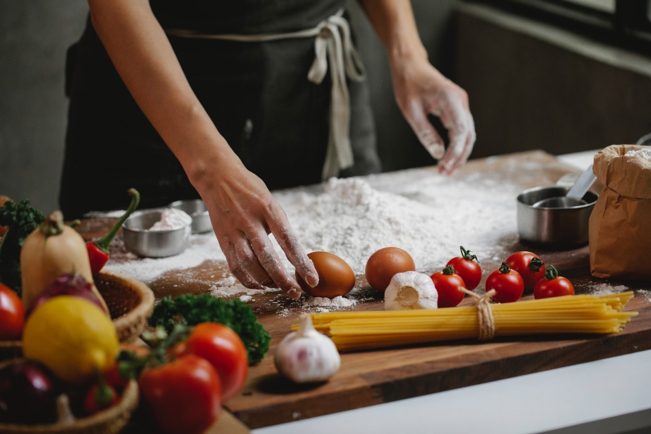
Need the closer of the curly parsley at x=214, y=314 and the lemon to the camera.
the lemon
Need the closer of the butternut squash and the spot at pixel x=328, y=238 to the camera.
the butternut squash
Need the closer of the spot at pixel x=602, y=265 and the bundle of spaghetti to the camera.
the bundle of spaghetti
Need the closer of the spot at pixel x=547, y=330 and the spot at pixel x=120, y=43 to the camera.
the spot at pixel x=547, y=330
Next, the distance between the curly parsley at x=214, y=314 and the lemon at x=70, y=338. No need to be exact.
approx. 156 mm
Please compute the straight-line distance between the bundle of spaghetti at x=469, y=322 and the butternut squash at x=53, y=258. No need to be exact.
approx. 361 mm
